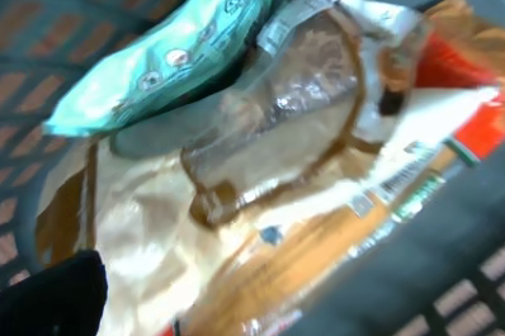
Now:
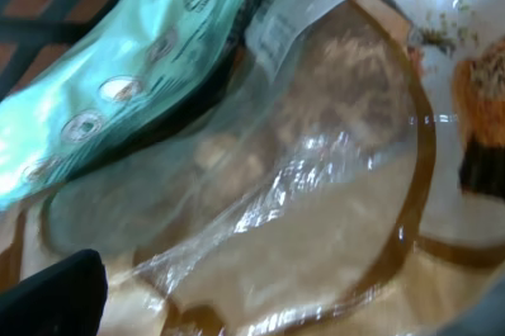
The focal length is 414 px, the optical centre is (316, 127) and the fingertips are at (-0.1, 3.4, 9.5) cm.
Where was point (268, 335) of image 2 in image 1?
[261, 194]
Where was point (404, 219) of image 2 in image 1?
[345, 129]
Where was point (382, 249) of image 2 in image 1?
[331, 145]
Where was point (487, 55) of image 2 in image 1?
[400, 45]
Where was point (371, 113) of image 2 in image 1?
[330, 72]
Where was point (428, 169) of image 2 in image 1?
[359, 103]
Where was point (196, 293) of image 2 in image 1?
[217, 179]
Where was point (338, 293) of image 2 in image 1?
[303, 168]
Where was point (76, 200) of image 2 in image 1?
[133, 136]
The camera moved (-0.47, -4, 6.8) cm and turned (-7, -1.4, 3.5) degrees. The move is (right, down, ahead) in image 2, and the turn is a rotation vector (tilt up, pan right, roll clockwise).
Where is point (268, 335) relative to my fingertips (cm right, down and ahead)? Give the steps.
Same point in image 1: (261, 194)
Lens distortion: small
Without the rotation = (261, 194) rotated by (7, 1.4, -3.5) degrees = (274, 146)
Disparity in y = 146 − 335 = -189 px
Pixels from centre = 146 − 127 = 19 px
Depth = (focal length × move down − pixels from centre × move ahead) ÷ disparity = (414 × (-4) − 19 × 6.8) ÷ (-189) = (-1656 − 129.2) ÷ (-189) = -1785.2 ÷ (-189) = 9.4 cm
Right of the camera = (x − centre x) × depth ÷ focal length = (268 − 316) × 9.4 ÷ 414 = -1.1 cm
Down from the camera = (y − centre y) × depth ÷ focal length = (335 − 127) × 9.4 ÷ 414 = 4.7 cm
From the fingertips = (right, down, depth) − fingertips = (-1.1, 4.7, 9.4) − (-0.1, 3.4, 9.5) = (-1.0, 1.3, -0.1) cm
Would closing now pinch that exact spot? maybe
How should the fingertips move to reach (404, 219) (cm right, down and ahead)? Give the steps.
Same point in image 1: (345, 129)
Lens distortion: small
Without the rotation = (345, 129) rotated by (7, 1.4, -3.5) degrees = (354, 76)
Disparity in y = 76 − 219 = -143 px
Pixels from centre = 76 − 127 = -51 px
Depth = (focal length × move down − pixels from centre × move ahead) ÷ disparity = (414 × (-4) − (-51) × 6.8) ÷ (-143) = (-1656 − (-346.8)) ÷ (-143) = -1309.2 ÷ (-143) = 9.2 cm
Right of the camera = (x − centre x) × depth ÷ focal length = (404 − 316) × 9.2 ÷ 414 = 2.0 cm
Down from the camera = (y − centre y) × depth ÷ focal length = (219 − 127) × 9.2 ÷ 414 = 2.0 cm
From the fingertips = (right, down, depth) − fingertips = (2.0, 2.0, 9.2) − (-0.1, 3.4, 9.5) = (2.1, -1.4, -0.3) cm
Would closing now pinch that exact spot? maybe
